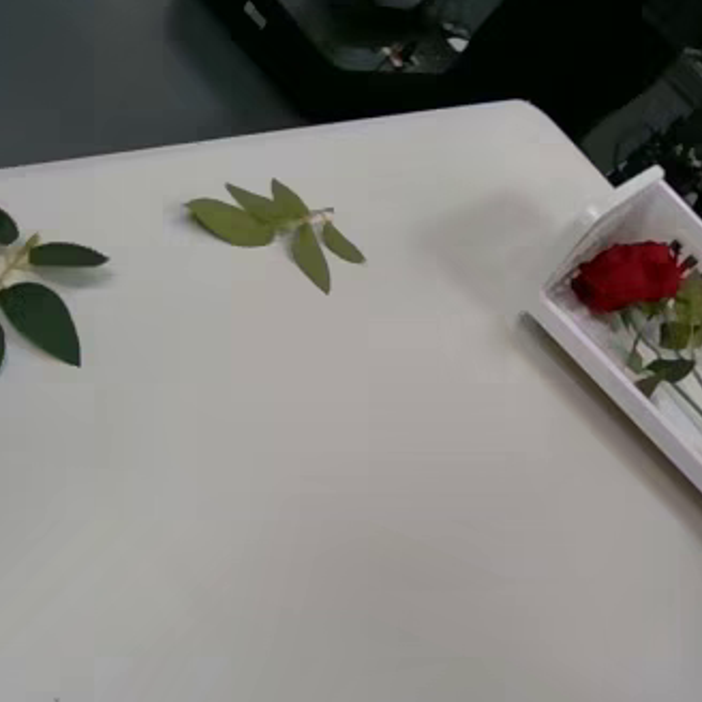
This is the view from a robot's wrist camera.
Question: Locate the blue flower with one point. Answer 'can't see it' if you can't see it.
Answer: can't see it

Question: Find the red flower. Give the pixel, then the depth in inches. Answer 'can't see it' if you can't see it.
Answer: column 630, row 272, 33.8 inches

